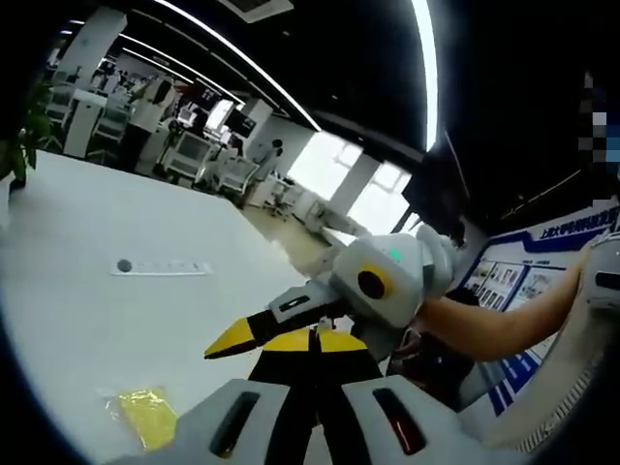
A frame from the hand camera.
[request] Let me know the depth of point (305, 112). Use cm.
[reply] Approx. 457.2 cm.
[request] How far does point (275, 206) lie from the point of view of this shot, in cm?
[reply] Approx. 470.4 cm.
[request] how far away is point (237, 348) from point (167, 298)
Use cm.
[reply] Approx. 32.9 cm.
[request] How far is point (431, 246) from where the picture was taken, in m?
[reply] Approx. 0.133 m.
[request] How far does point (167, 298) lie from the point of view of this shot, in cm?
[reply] Approx. 33.9 cm.
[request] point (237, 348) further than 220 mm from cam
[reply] No.
